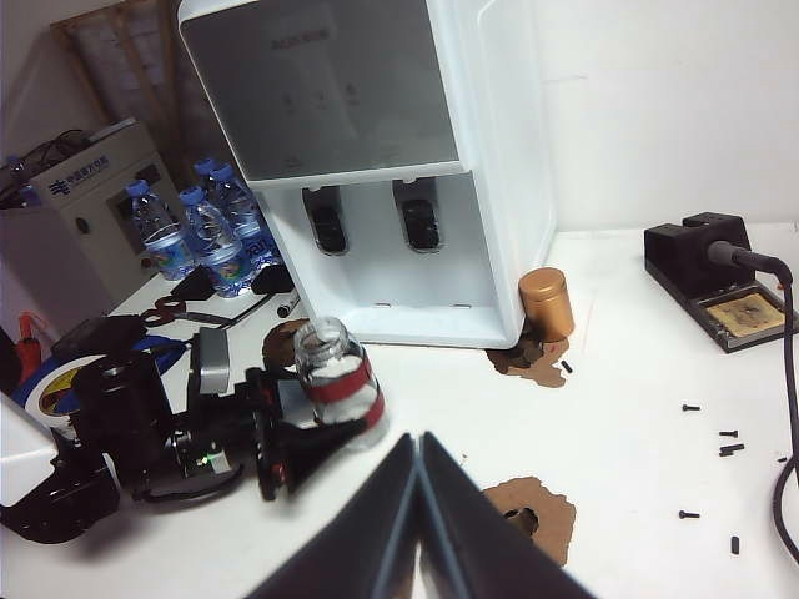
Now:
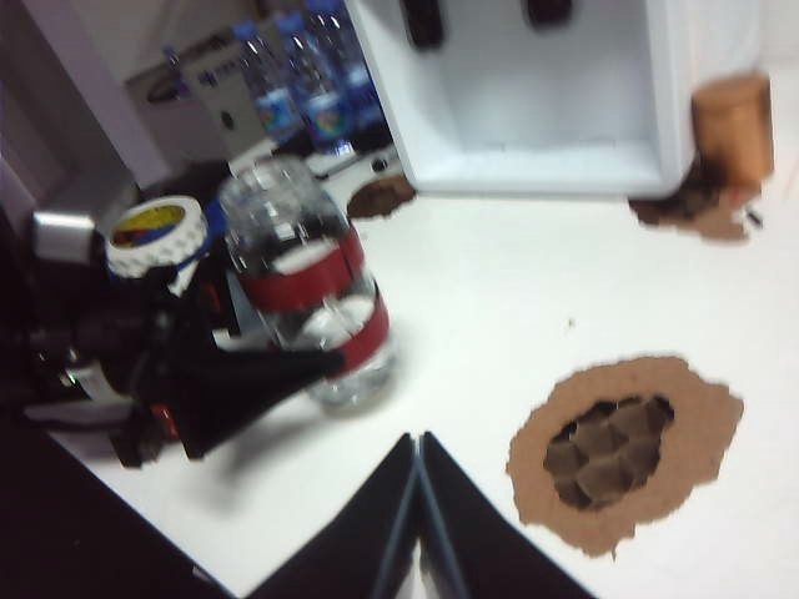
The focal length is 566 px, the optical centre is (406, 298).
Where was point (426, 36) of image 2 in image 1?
[333, 246]
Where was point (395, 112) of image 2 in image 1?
[304, 284]
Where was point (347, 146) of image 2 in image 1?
[248, 290]
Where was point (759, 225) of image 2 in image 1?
[571, 372]
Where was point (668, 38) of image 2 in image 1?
[500, 258]
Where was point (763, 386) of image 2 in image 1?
[583, 494]
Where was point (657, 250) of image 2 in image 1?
[511, 393]
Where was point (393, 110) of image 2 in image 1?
[303, 283]
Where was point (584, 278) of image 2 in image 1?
[467, 419]
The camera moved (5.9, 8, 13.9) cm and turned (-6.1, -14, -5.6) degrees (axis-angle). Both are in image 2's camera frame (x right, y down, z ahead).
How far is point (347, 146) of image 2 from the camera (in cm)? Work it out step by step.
In image 1: (248, 290)
Lens distortion: small
With the camera's turn undone = (248, 290) rotated by (6.1, 14, 5.6) degrees = (394, 222)
Parallax in y = 222 - 146 = 76 px
Pixels from centre = 222 - 298 = -76 px
Depth = (focal length * move down - pixels from centre * move ahead) / parallax = (566 * 8 - (-76) * 13.9) / 76 = (4528 - (-1056.4)) / 76 = 5584.4 / 76 = 73.5 cm
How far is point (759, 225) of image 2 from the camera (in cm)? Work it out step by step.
In image 1: (571, 372)
Lens distortion: small
With the camera's turn undone = (571, 372) rotated by (6.1, 14, 5.6) degrees = (727, 340)
Parallax in y = 340 - 225 = 115 px
Pixels from centre = 340 - 298 = 42 px
Depth = (focal length * move down - pixels from centre * move ahead) / parallax = (566 * 8 - 42 * 13.9) / 115 = (4528 - 583.8) / 115 = 3944.2 / 115 = 34.3 cm
